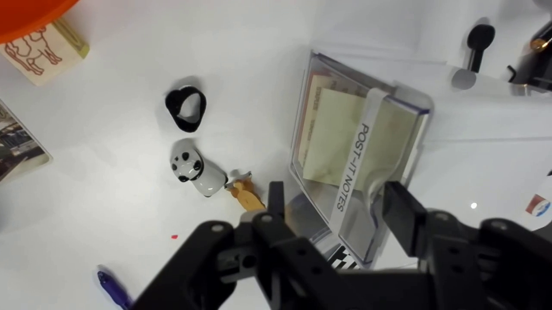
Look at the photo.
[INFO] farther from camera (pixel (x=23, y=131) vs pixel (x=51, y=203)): pixel (x=51, y=203)
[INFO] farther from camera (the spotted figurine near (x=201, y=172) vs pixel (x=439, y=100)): spotted figurine near (x=201, y=172)
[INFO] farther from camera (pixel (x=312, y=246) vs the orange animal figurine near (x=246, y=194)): orange animal figurine near (x=246, y=194)
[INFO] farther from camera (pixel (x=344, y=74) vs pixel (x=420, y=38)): pixel (x=420, y=38)
